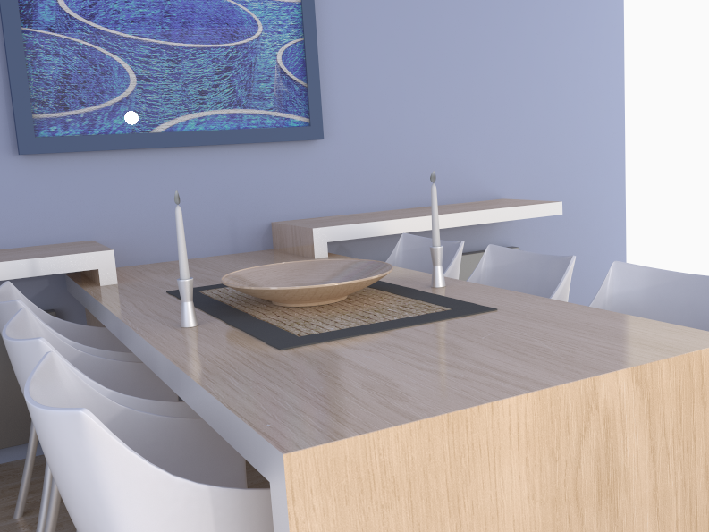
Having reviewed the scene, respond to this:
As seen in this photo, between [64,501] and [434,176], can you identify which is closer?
[64,501]

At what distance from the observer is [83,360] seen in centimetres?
214

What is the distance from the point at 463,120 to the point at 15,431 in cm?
247

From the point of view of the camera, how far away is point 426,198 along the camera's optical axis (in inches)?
155

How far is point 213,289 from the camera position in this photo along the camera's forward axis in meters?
2.59

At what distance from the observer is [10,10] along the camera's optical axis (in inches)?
117

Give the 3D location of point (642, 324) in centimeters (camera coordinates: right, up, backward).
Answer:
(65, -13, -175)

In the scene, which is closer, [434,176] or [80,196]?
[434,176]

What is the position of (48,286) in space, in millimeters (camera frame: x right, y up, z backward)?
(-1207, -82, -3192)

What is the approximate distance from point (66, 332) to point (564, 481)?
6.06 ft

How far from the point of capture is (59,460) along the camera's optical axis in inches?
49.9

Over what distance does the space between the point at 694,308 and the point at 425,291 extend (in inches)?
28.8

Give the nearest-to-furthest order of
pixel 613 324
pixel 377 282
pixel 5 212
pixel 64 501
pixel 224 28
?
1. pixel 64 501
2. pixel 613 324
3. pixel 377 282
4. pixel 5 212
5. pixel 224 28

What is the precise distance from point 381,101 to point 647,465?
2.60 meters

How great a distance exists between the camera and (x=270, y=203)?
357cm

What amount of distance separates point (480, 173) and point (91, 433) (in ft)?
10.3

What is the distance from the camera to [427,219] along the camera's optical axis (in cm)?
341

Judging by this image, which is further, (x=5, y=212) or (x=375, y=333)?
(x=5, y=212)

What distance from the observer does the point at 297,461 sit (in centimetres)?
115

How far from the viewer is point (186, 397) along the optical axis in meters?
1.62

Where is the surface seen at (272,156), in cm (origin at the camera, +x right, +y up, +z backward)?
(-36, 49, -355)

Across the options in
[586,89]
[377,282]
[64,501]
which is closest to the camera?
[64,501]

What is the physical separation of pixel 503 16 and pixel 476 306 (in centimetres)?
246
